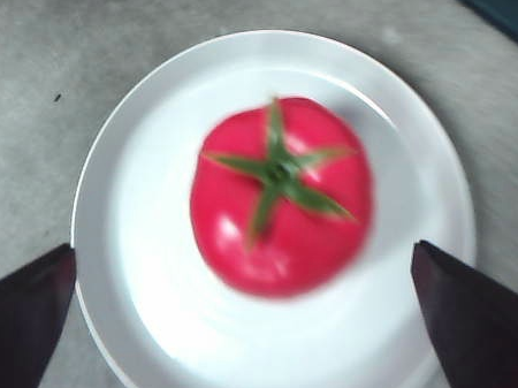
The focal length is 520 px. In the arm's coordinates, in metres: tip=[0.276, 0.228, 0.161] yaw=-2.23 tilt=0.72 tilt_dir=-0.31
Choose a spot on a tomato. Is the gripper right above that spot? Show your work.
Tomato: pixel (281, 196)
Where the gripper would land: (304, 273)
Offset right in the picture ≈ -0.006 m
Offset up in the picture ≈ 0.027 m
Picture right, in the arm's axes = (cos(yaw), sin(yaw)) = (cos(-2.23), sin(-2.23)) = (-0.612, -0.790)
Picture up, in the arm's axes = (-sin(yaw), cos(yaw)) = (0.790, -0.612)
Move = offset right * picture right + offset up * picture up = -0.006 * (-0.612, -0.790) + 0.027 * (0.790, -0.612) = (0.025, -0.012) m
New position = tip + move = (0.276, 0.228) + (0.025, -0.012) = (0.301, 0.216) m
Length of the move = sqrt(0.025^2 + (-0.012)^2) = 0.028 m
Lined up (within 0.02 m)? 0.028 >= 0.02, so no
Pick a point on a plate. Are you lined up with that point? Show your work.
Plate: pixel (144, 206)
Where the gripper would land: (304, 273)
Offset right in the picture ≈ -0.089 m
Offset up in the picture ≈ 0.035 m
Picture right, in the arm's axes = (cos(yaw), sin(yaw)) = (cos(-2.23), sin(-2.23)) = (-0.612, -0.790)
Picture up, in the arm's axes = (-sin(yaw), cos(yaw)) = (0.790, -0.612)
Move = offset right * picture right + offset up * picture up = -0.089 * (-0.612, -0.790) + 0.035 * (0.790, -0.612) = (0.082, 0.049) m
New position = tip + move = (0.276, 0.228) + (0.082, 0.049) = (0.358, 0.277) m
Length of the move = sqrt(0.082^2 + 0.049^2) = 0.096 m
Lined up (within 0.02 m)? 0.096 >= 0.02, so no
